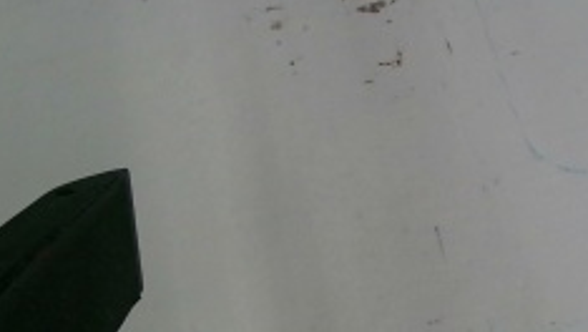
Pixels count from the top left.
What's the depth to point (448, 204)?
I'd say 277 mm.
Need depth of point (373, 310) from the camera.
Maybe 262 mm.
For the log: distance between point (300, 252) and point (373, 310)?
approx 45 mm
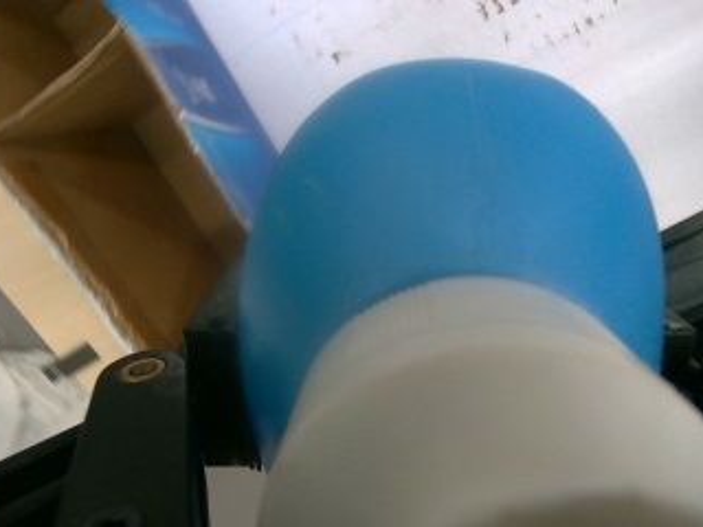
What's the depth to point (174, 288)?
I'd say 341 mm.
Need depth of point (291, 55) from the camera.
Maybe 376 mm.
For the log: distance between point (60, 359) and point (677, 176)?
approx 602 mm
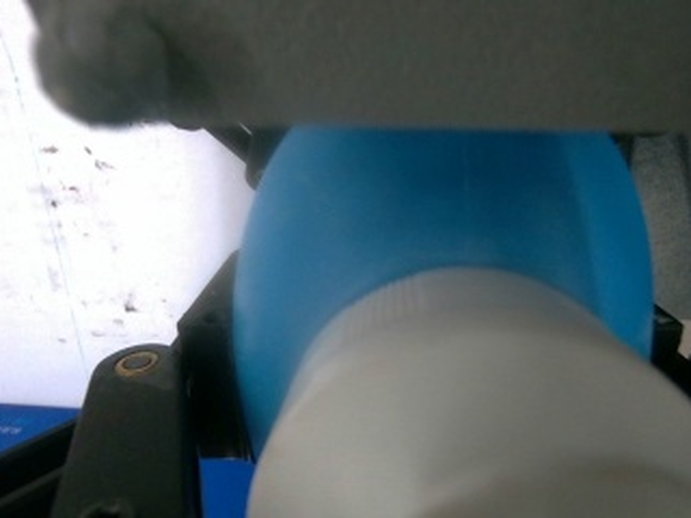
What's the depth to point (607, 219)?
I'd say 80 mm.
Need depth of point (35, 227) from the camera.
Maybe 291 mm.
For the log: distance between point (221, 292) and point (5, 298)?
approx 285 mm
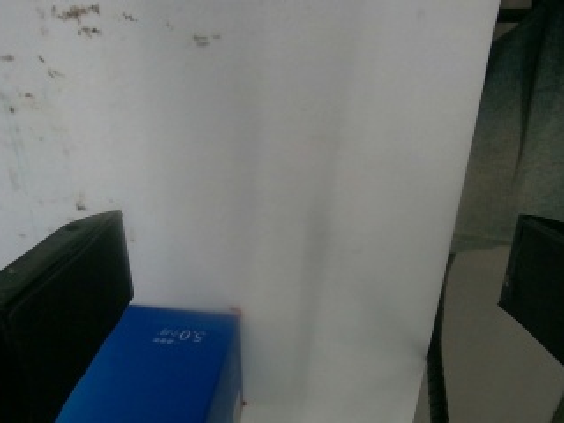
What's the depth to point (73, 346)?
I'd say 72 mm.
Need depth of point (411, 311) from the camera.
Maybe 276 mm.
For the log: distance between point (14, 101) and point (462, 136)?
approx 285 mm
